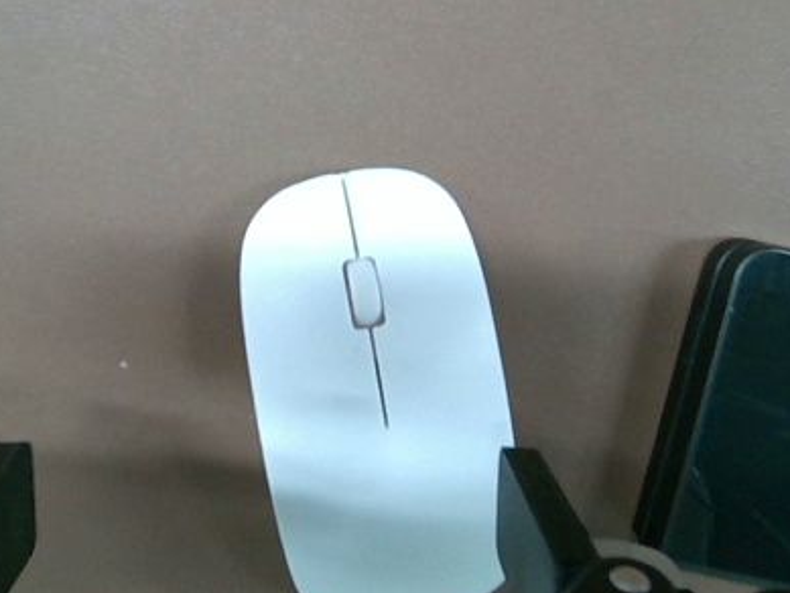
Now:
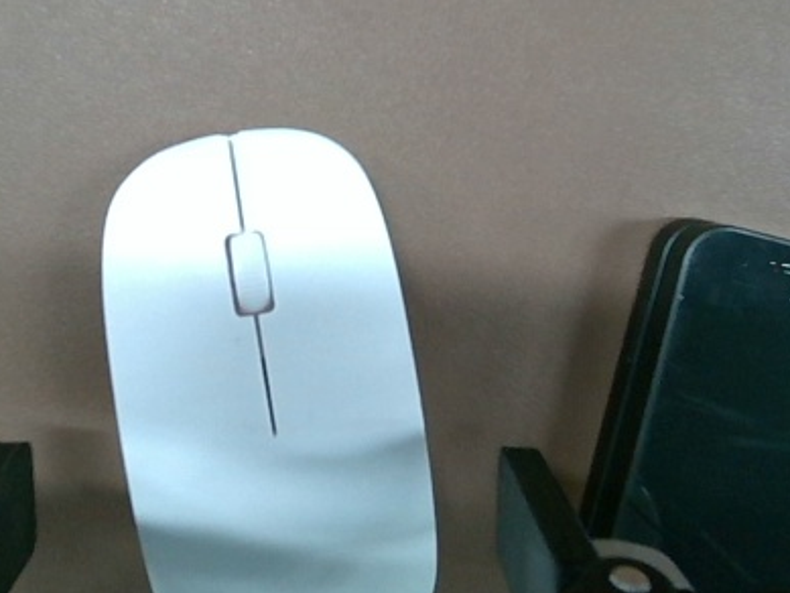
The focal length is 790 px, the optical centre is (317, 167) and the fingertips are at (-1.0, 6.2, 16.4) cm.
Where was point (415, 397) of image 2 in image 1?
[502, 395]
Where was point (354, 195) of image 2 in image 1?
[448, 225]
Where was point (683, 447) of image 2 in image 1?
[734, 438]
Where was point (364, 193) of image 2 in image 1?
[457, 223]
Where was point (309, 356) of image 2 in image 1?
[415, 362]
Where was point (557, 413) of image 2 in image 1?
[622, 405]
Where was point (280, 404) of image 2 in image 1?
[391, 401]
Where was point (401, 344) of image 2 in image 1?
[490, 352]
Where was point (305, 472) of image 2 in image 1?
[411, 456]
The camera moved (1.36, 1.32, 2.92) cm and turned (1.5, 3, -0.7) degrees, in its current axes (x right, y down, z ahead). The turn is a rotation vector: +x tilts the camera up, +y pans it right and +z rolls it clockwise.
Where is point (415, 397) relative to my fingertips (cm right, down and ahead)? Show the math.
Same point in image 1: (502, 395)
Lens distortion: small
With the camera's turn undone = (502, 395) rotated by (-1.5, -3, 0.7) degrees = (457, 417)
Disparity in x = 457 - 415 = 42 px
Pixels from centre = 457 - 317 = 140 px
Depth = (focal length × move right - pixels from centre × move ahead) / disparity = (790 × 1.36 - 140 × 2.92) / 42 = (1074.4 - 408.8) / 42 = 665.6 / 42 = 15.8 cm
Right of the camera = (x - centre x) × depth / focal length = (415 - 317) × 15.8 / 790 = 2.0 cm
Down from the camera = (y - centre y) × depth / focal length = (397 - 167) × 15.8 / 790 = 4.6 cm
Offset = (right, down, depth) - fingertips = (2.0, 4.6, 15.8) - (-1.0, 6.2, 16.4) = (3.0, -1.6, -0.6) cm
Between the fingers? maybe
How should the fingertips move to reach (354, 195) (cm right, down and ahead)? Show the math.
Same point in image 1: (448, 225)
Lens distortion: small
With the camera's turn undone = (448, 225) rotated by (-1.5, -3, 0.7) degrees = (405, 247)
Disparity in y = 247 - 195 = 52 px
Pixels from centre = 247 - 167 = 80 px
Depth = (focal length × move down - pixels from centre × move ahead) / disparity = (790 × 1.32 - 80 × 2.92) / 52 = (1042.8 - 233.6) / 52 = 809.2 / 52 = 15.6 cm
Right of the camera = (x - centre x) × depth / focal length = (354 - 317) × 15.6 / 790 = 0.7 cm
Down from the camera = (y - centre y) × depth / focal length = (195 - 167) × 15.6 / 790 = 0.6 cm
Offset = (right, down, depth) - fingertips = (0.7, 0.6, 15.6) - (-1.0, 6.2, 16.4) = (1.7, -5.6, -0.8) cm
Between the fingers? no
